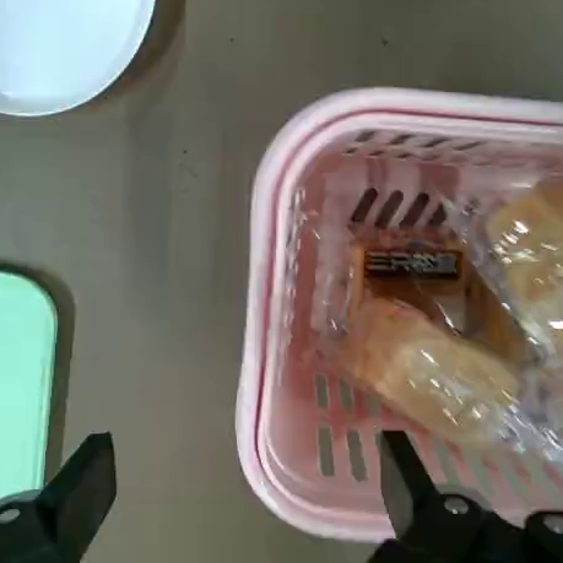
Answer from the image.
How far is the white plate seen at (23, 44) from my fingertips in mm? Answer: 317
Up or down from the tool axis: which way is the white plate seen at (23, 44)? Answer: up
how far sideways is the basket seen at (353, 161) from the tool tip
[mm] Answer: right by 61
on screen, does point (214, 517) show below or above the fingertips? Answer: below
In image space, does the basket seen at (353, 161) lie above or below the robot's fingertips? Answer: above
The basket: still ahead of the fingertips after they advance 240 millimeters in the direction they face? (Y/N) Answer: N
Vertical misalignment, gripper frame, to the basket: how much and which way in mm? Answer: up by 110
